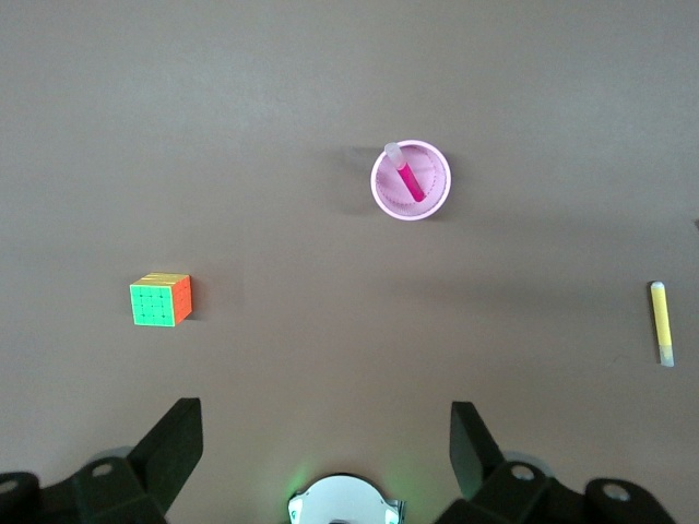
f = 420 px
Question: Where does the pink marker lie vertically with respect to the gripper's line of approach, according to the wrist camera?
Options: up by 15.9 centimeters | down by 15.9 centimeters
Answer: up by 15.9 centimeters

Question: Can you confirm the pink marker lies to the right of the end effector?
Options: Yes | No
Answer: Yes

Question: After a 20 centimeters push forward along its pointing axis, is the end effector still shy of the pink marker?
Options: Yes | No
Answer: Yes

